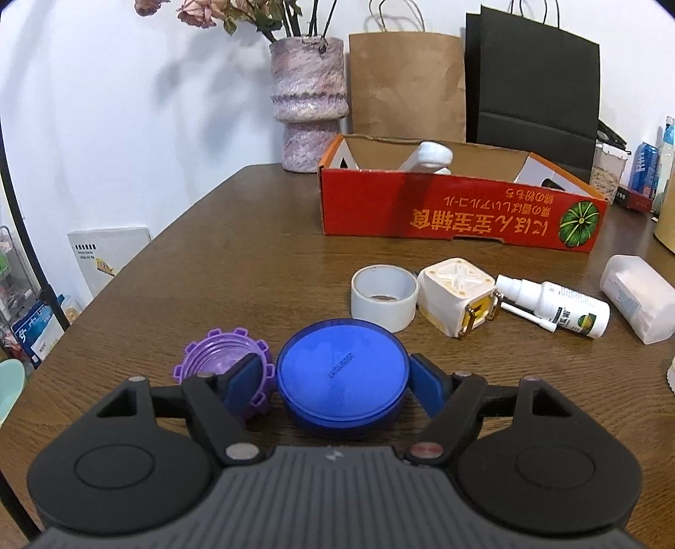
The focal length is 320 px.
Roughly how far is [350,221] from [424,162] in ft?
0.363

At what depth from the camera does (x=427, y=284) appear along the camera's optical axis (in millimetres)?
197

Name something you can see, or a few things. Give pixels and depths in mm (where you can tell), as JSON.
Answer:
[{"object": "round blue lid", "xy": [341, 376], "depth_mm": 136}, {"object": "white spray bottle", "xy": [556, 306], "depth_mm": 183}, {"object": "tape roll", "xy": [384, 296]}, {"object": "vase", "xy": [307, 105], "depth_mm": 435}, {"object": "purple notched cap", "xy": [225, 369]}, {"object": "cream cube", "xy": [457, 301], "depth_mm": 178}]

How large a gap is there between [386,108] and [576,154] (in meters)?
0.363

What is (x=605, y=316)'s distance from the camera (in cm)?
16.5

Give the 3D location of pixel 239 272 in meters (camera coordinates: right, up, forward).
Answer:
(-0.084, 0.008, 0.267)

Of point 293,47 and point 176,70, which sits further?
point 176,70

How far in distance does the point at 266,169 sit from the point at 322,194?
0.309 m

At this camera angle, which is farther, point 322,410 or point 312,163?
point 312,163

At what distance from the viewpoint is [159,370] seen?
0.175 metres

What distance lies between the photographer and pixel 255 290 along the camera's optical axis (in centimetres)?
24.4

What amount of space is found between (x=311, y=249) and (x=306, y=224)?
2.26 inches

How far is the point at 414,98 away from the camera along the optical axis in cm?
45.6

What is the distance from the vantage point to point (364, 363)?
0.141 m

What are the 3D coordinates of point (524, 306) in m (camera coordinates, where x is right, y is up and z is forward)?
(0.138, -0.018, 0.201)

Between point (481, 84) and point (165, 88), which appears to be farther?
point (165, 88)

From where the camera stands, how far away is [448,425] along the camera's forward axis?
0.070m

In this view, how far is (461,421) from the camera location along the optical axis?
0.234 feet
